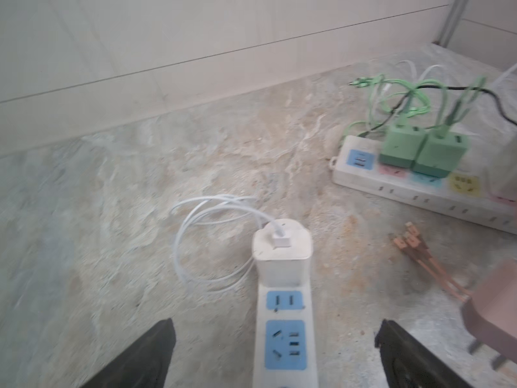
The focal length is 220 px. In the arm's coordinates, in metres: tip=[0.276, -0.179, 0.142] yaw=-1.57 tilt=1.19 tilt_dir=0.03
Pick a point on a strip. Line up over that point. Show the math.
Strip: pixel (284, 335)
Going straight down, the gripper lands at: (281, 367)
Gap right in the picture ≈ 0.003 m
Gap up in the picture ≈ 0.021 m
Picture right, in the arm's axes = (cos(yaw), sin(yaw)) = (cos(-1.57), sin(-1.57)) = (0.001, -1.000)
Picture up, in the arm's axes = (-sin(yaw), cos(yaw)) = (1.000, 0.001)
Move = gap right * picture right + gap up * picture up = 0.003 * (0.001, -1.000) + 0.021 * (1.000, 0.001) = (0.021, -0.003) m
Target = tip + move = (0.276, -0.179) + (0.021, -0.003) = (0.297, -0.182) m
Distance to move = sqrt(0.021^2 + (-0.003)^2) = 0.021 m
Lined up already (within 0.02 m)? 0.021 >= 0.02, so no
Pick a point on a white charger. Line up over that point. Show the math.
White charger: pixel (281, 251)
Going straight down, the gripper lands at: (281, 367)
Gap right in the picture ≈ 0.003 m
Gap up in the picture ≈ 0.062 m
Picture right, in the arm's axes = (cos(yaw), sin(yaw)) = (cos(-1.57), sin(-1.57)) = (0.001, -1.000)
Picture up, in the arm's axes = (-sin(yaw), cos(yaw)) = (1.000, 0.001)
Move = gap right * picture right + gap up * picture up = 0.003 * (0.001, -1.000) + 0.062 * (1.000, 0.001) = (0.062, -0.003) m
Target = tip + move = (0.276, -0.179) + (0.062, -0.003) = (0.338, -0.182) m
Distance to move = sqrt(0.062^2 + (-0.003)^2) = 0.062 m
Lined up already (within 0.02 m)? 0.062 >= 0.02, so no
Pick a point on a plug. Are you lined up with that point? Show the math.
Plug: pixel (513, 322)
Going straight down, the gripper lands at: (281, 367)
Gap right in the picture ≈ 0.129 m
Gap up in the picture ≈ 0.009 m
Picture right, in the arm's axes = (cos(yaw), sin(yaw)) = (cos(-1.57), sin(-1.57)) = (0.001, -1.000)
Picture up, in the arm's axes = (-sin(yaw), cos(yaw)) = (1.000, 0.001)
Move = gap right * picture right + gap up * picture up = 0.129 * (0.001, -1.000) + 0.009 * (1.000, 0.001) = (0.009, -0.129) m
Target = tip + move = (0.276, -0.179) + (0.009, -0.129) = (0.285, -0.308) m
Distance to move = sqrt(0.009^2 + (-0.129)^2) = 0.129 m
Lined up (within 0.02 m)? 0.129 >= 0.02, so no
